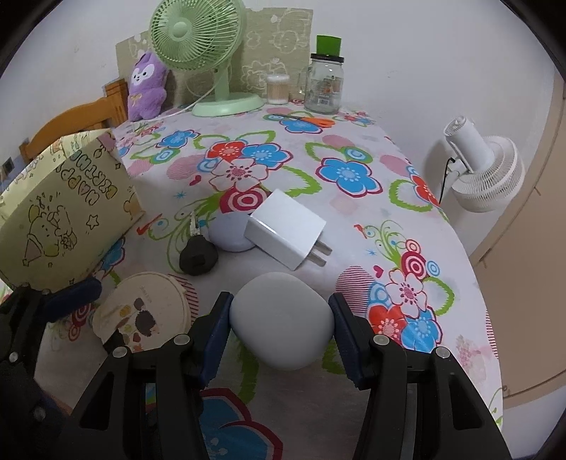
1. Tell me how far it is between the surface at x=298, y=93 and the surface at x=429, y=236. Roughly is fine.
Just about 51 cm.
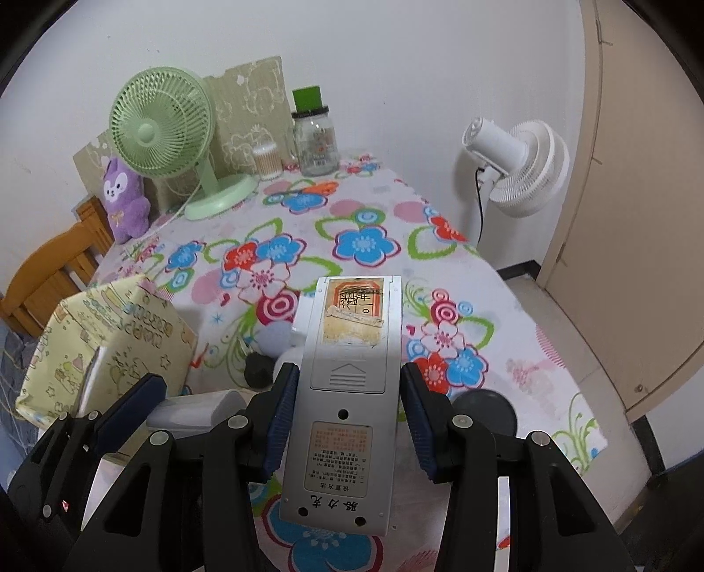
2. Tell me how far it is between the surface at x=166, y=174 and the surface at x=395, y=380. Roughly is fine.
Just about 51 cm.
